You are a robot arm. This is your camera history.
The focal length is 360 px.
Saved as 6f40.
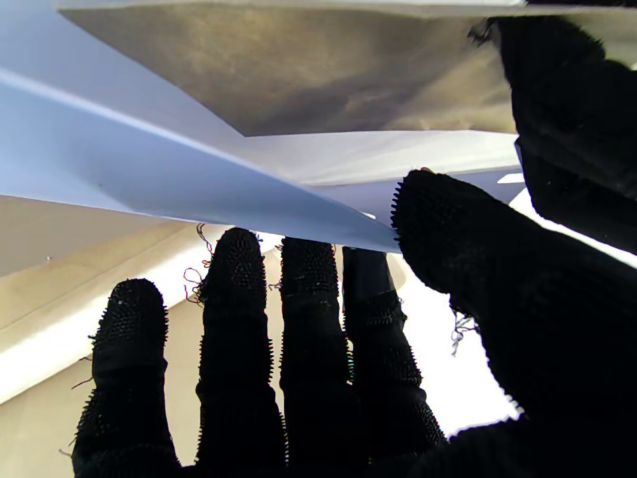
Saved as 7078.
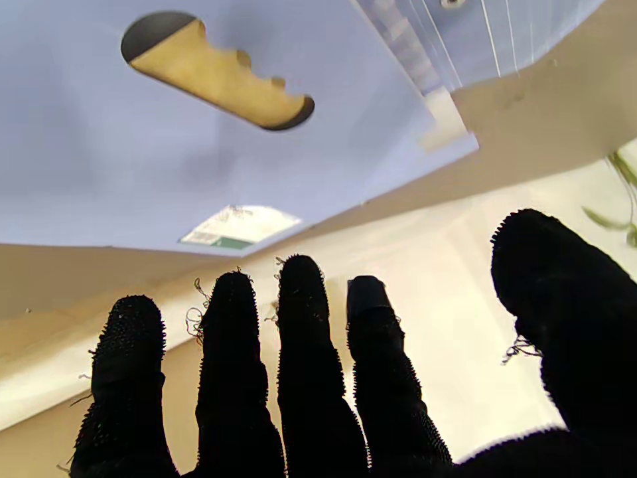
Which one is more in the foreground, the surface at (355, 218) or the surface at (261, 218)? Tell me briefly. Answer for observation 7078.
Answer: The surface at (261, 218) is nearer.
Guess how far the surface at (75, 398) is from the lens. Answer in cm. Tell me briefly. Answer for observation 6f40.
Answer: 38.7 cm or so.
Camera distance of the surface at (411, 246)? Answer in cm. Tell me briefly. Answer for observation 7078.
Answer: Estimated at 54.8 cm.
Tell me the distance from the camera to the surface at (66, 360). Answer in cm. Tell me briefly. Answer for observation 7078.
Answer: Depth: 41.9 cm.
